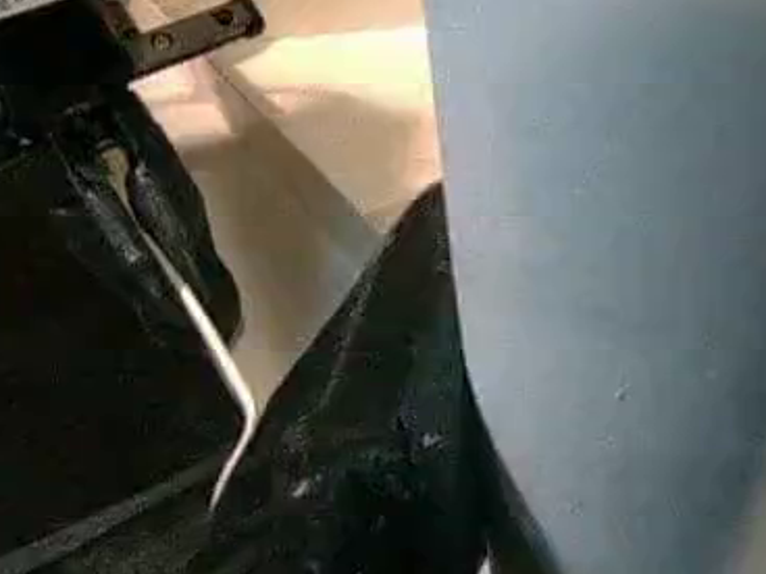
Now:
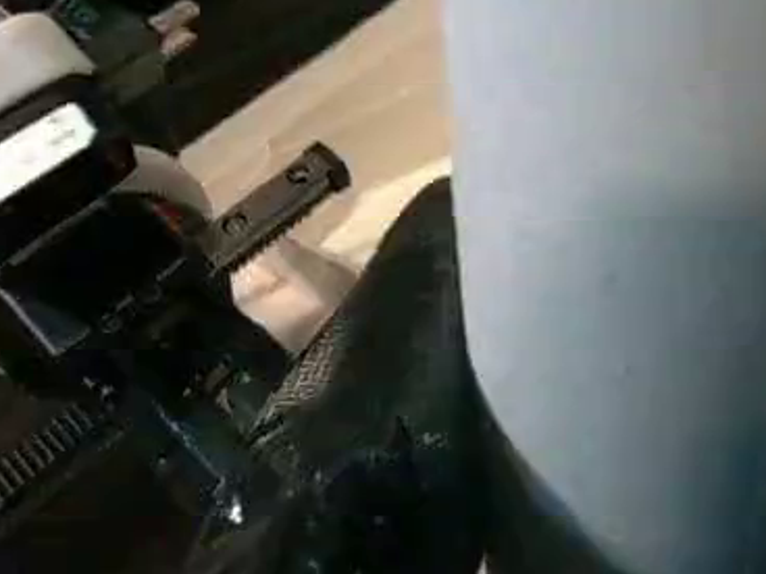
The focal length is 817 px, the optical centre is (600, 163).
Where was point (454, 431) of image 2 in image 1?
on the gripper
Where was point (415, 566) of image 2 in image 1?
on the gripper
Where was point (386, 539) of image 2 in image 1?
on the gripper
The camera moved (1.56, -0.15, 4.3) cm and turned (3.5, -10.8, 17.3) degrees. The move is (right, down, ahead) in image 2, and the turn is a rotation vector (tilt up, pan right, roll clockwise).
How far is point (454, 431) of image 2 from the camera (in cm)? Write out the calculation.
Same point in image 1: it moves with the camera, so can't triangulate
Estimated depth ≈ 6.8 cm
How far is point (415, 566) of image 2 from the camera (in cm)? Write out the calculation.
Same point in image 1: it moves with the camera, so can't triangulate
Estimated depth ≈ 6.5 cm
